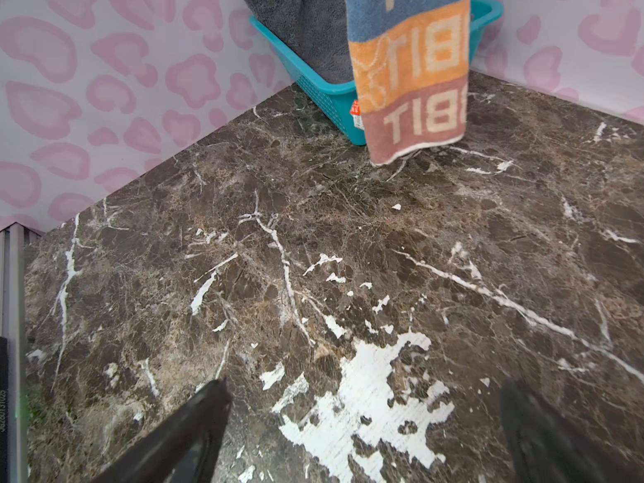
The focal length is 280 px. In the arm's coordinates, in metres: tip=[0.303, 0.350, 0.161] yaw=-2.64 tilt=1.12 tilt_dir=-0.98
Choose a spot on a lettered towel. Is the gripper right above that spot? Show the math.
Lettered towel: pixel (414, 72)
Spot straight below the gripper: (394, 429)
Offset right in the image ≈ 0.049 m
Offset up in the image ≈ 0.263 m
Image right, in the arm's axes = (cos(yaw), sin(yaw)) = (cos(-2.64), sin(-2.64)) = (-0.877, -0.481)
Image up, in the arm's axes = (-sin(yaw), cos(yaw)) = (0.481, -0.877)
Move = offset right × image right + offset up × image up = 0.049 × (-0.877, -0.481) + 0.263 × (0.481, -0.877) = (0.084, -0.254) m
Goal = tip + move = (0.303, 0.350) + (0.084, -0.254) = (0.387, 0.096) m
Length of the move = √(0.084² + (-0.254)²) = 0.268 m
Lined up (within 0.02 m)? 0.268 ≥ 0.02, so no
